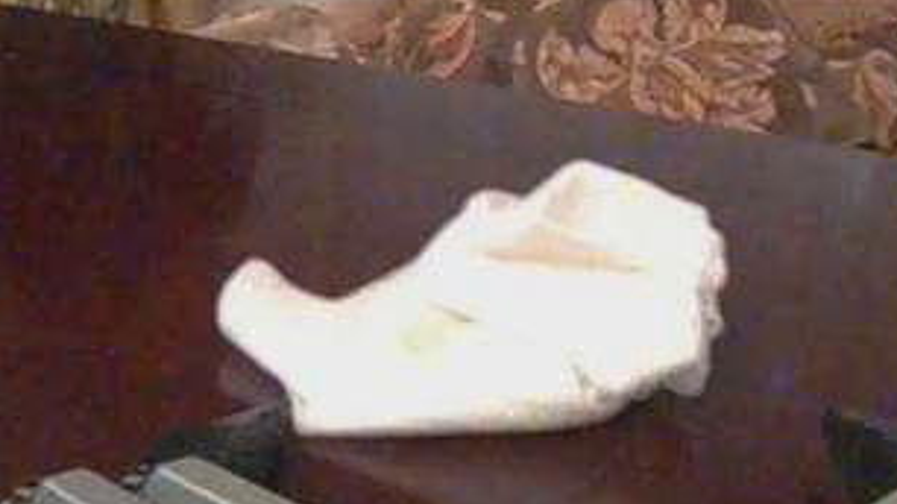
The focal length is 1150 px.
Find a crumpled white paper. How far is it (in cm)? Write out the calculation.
Position in the image: (488, 306)
Edge pixels: (280, 382), (724, 251)
Size in the image = √((724 - 280)² + (382 - 251)²) = 463 px
True size ≈ 9.8 cm
Depth = focal length · true size / size in the image = 1150 · 9.8 / 463 = 24.3 cm
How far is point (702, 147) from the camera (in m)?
0.412
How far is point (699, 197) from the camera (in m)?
0.360
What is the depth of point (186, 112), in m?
0.418
